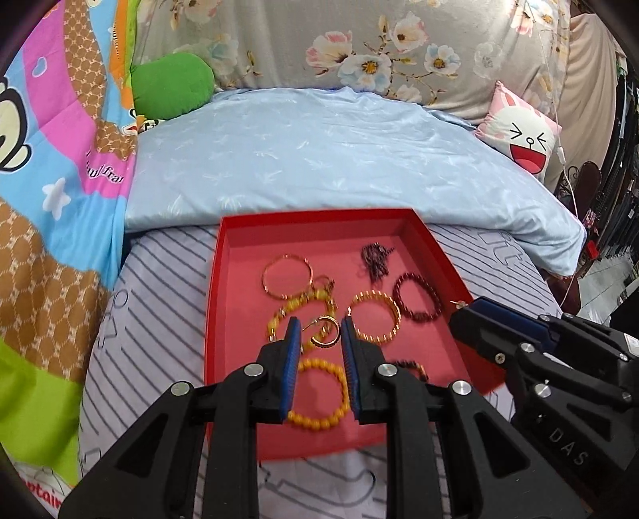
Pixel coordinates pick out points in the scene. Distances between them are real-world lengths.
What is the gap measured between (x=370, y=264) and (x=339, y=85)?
0.91 m

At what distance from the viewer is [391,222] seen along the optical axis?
31.1cm

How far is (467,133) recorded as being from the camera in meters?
0.78

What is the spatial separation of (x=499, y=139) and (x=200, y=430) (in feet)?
3.79

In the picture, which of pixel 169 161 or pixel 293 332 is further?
pixel 169 161

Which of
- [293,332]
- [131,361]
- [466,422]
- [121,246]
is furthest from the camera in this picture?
[121,246]

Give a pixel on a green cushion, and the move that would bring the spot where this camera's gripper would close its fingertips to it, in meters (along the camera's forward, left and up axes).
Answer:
(172, 88), offset (0.422, 0.486, 0.600)

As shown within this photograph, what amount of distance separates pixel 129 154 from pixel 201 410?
510mm

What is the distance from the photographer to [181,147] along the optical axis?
419 mm

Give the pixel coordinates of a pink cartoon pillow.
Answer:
(523,135)

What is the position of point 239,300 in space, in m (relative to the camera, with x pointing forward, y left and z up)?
(0.243, 0.083, -0.042)

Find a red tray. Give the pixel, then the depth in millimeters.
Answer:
(217,279), 217 millimeters

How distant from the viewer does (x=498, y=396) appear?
0.584 feet

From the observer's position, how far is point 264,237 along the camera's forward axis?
0.952ft

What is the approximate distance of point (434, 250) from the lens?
0.26m

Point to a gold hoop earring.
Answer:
(321,335)

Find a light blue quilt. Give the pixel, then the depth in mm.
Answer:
(340,151), 434 mm

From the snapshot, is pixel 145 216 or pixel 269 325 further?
pixel 145 216

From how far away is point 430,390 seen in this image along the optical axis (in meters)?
0.07

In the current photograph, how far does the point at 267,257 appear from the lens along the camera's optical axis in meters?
0.29

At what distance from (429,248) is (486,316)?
0.602ft

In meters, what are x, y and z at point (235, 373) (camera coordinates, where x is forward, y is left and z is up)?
(0.076, 0.029, -0.040)
